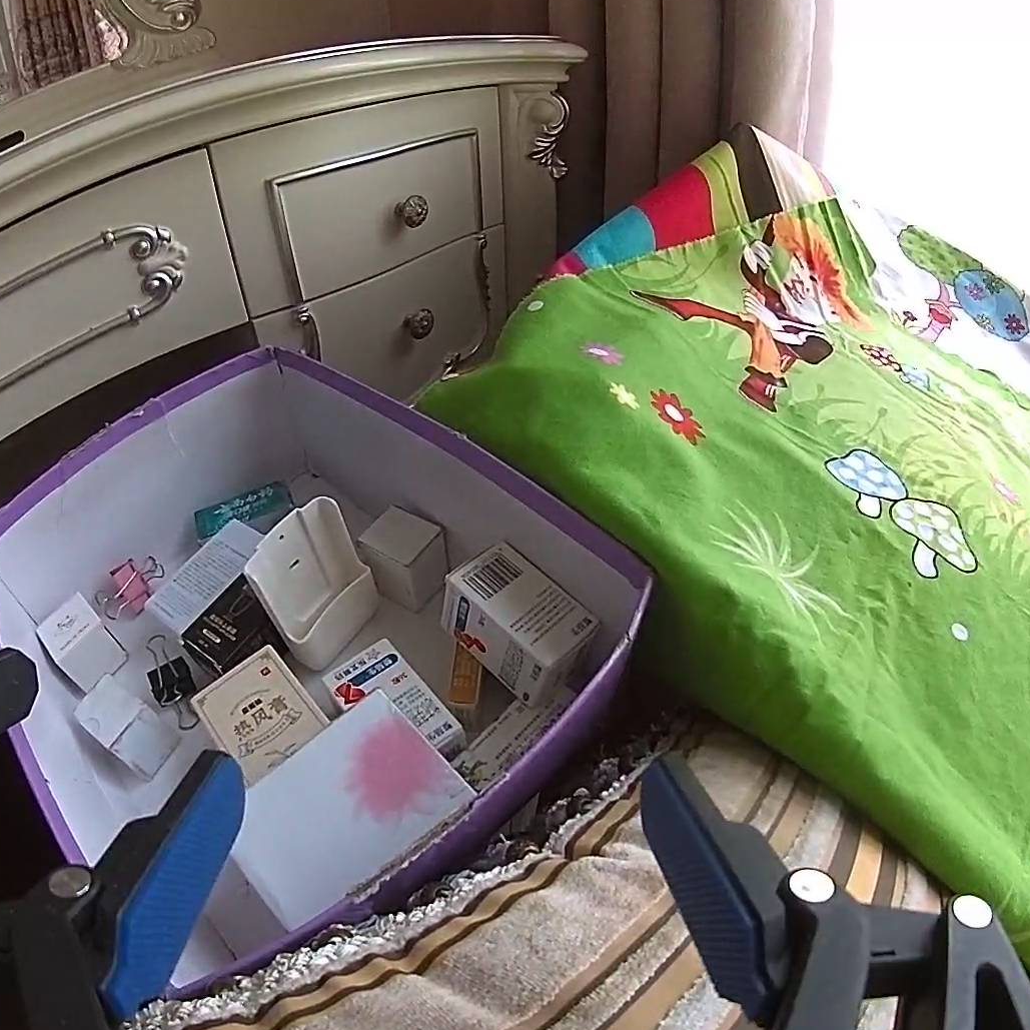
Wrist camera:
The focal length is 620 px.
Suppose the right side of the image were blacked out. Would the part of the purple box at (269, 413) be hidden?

no

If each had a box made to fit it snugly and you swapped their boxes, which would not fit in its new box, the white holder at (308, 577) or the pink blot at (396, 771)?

the white holder

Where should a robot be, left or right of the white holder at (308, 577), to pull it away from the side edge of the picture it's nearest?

right

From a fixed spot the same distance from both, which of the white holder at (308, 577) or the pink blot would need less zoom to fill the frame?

the white holder

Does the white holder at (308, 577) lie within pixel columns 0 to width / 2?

yes

